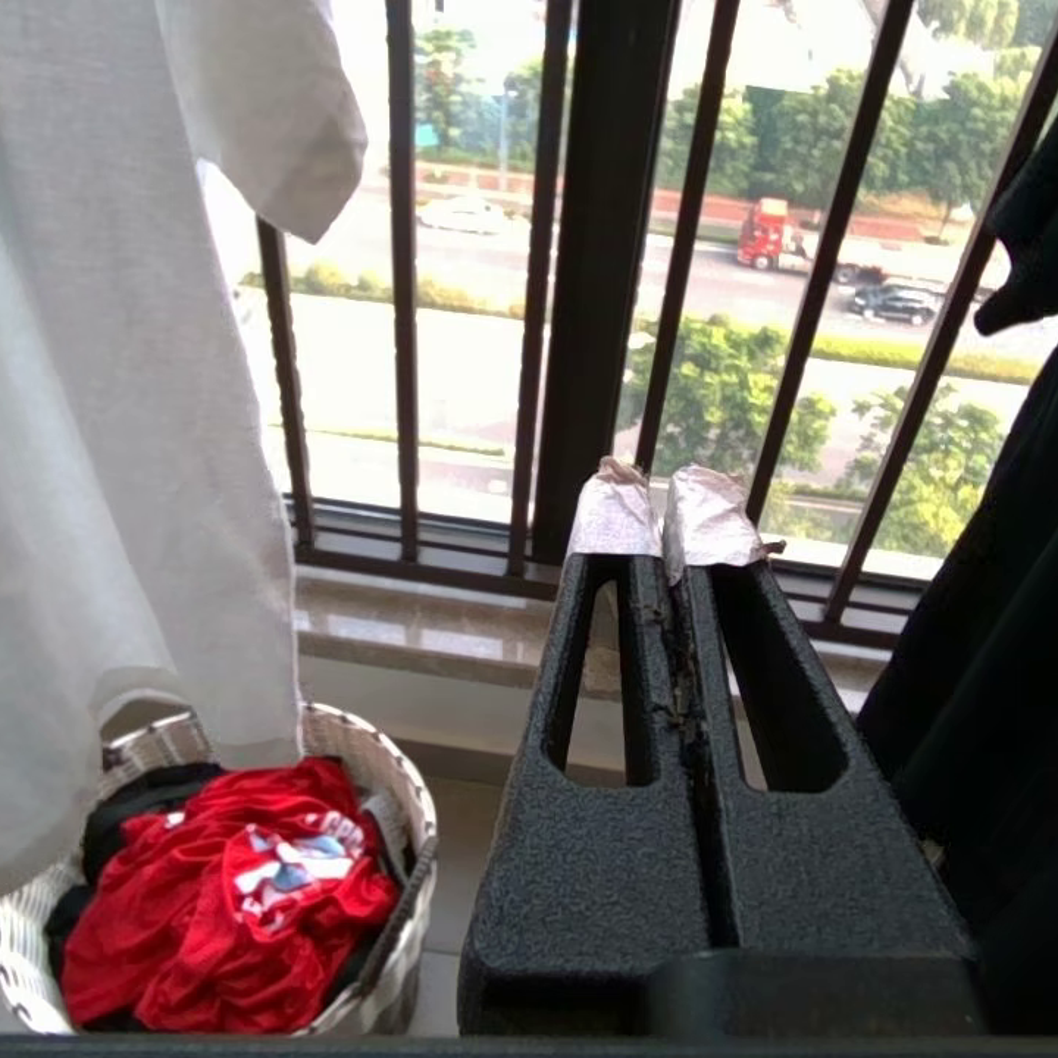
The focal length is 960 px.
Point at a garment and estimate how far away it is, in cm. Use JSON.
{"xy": [243, 886], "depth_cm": 78.2}
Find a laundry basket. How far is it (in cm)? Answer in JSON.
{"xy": [373, 1008], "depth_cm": 78.8}
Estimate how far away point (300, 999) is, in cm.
78.5
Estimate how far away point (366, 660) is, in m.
1.173
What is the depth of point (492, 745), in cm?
127.5
